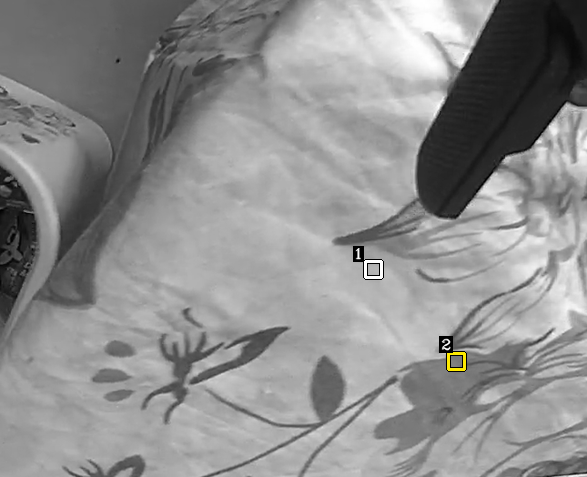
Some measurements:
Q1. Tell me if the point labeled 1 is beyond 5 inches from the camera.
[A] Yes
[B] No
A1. A

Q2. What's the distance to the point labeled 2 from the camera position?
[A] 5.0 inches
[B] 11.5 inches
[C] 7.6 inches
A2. C

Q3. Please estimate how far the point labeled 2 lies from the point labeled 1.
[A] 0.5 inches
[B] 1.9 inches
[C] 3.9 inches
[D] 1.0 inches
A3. B

